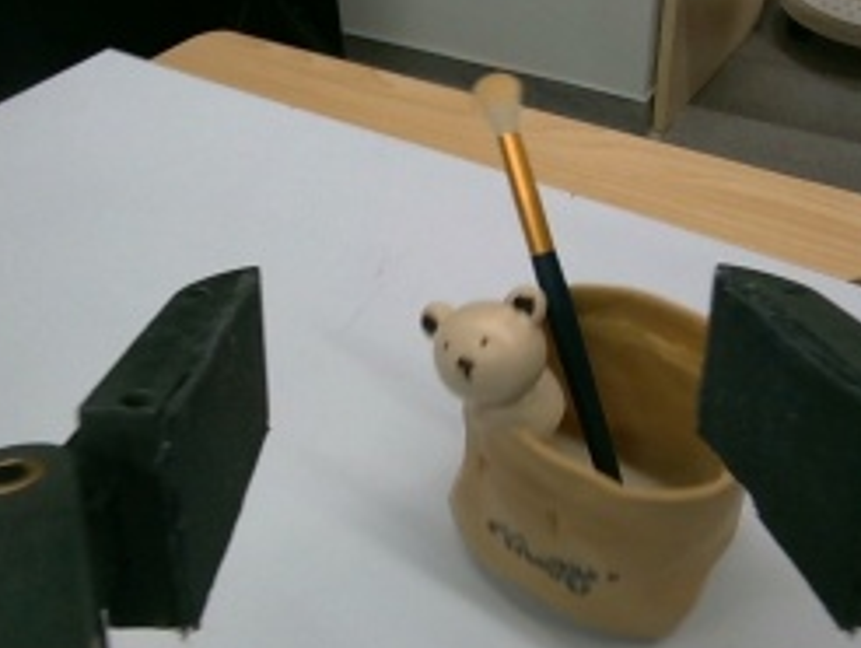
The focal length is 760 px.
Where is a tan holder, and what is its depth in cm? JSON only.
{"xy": [603, 544], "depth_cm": 18.6}
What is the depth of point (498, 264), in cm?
34.9
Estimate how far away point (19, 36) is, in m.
1.198
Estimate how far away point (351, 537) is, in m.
0.252
